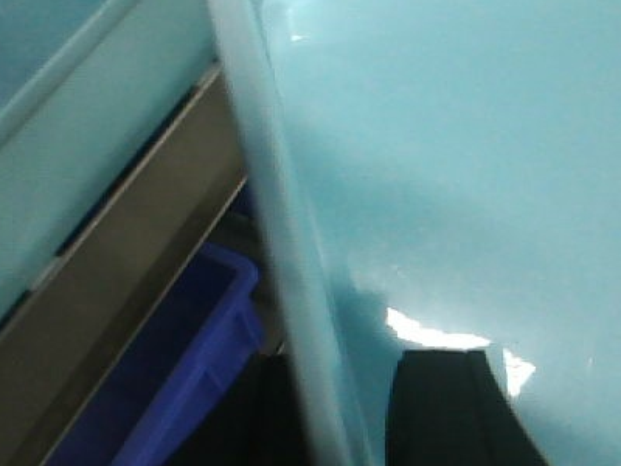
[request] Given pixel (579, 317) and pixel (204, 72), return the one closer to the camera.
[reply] That's pixel (579, 317).
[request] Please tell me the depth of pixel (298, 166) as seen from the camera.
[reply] Looks like 17.9 cm.
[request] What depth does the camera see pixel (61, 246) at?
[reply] About 31.9 cm from the camera.
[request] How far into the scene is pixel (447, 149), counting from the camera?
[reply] It's 17.7 cm away.
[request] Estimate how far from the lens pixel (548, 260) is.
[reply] Around 16.5 cm.
